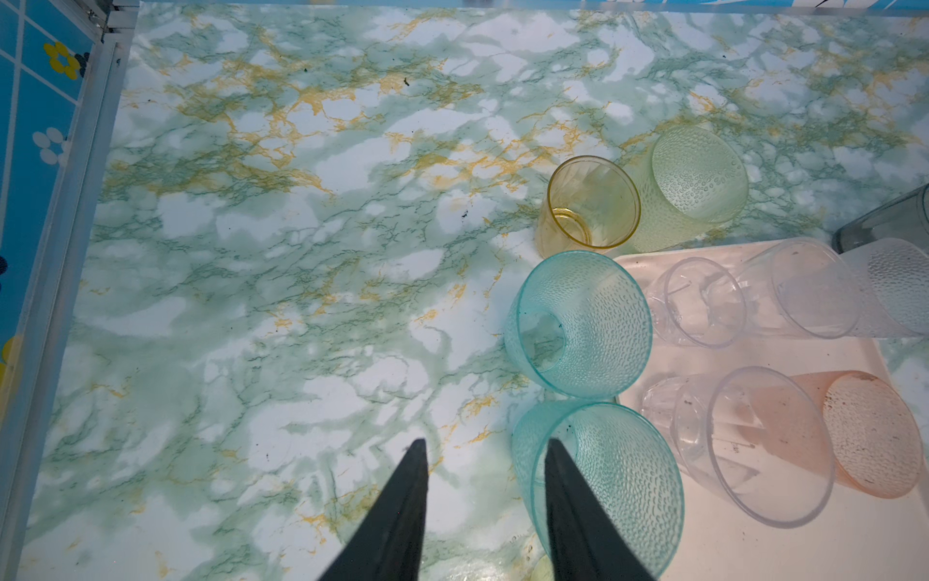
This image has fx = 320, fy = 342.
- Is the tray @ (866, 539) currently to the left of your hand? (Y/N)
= N.
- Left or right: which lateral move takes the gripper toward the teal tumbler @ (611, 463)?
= right
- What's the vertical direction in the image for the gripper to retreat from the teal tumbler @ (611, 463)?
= up
